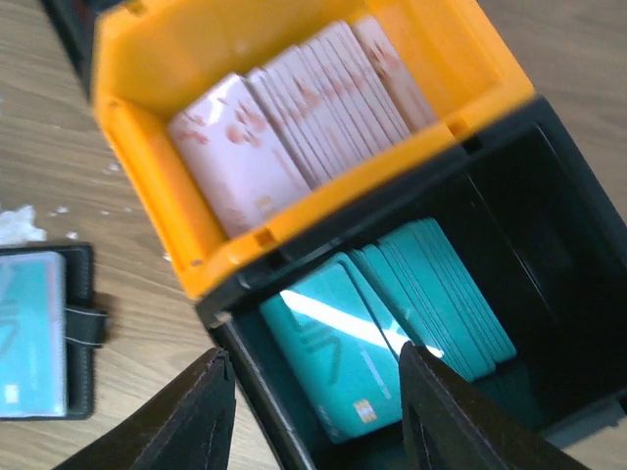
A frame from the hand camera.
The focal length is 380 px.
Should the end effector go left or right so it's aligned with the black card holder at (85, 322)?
Going by the photo, left.
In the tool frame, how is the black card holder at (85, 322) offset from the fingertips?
It's 13.3 cm to the left, 7.0 cm down and 10.4 cm forward in the gripper's frame.
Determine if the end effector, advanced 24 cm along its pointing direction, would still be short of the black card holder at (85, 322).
no
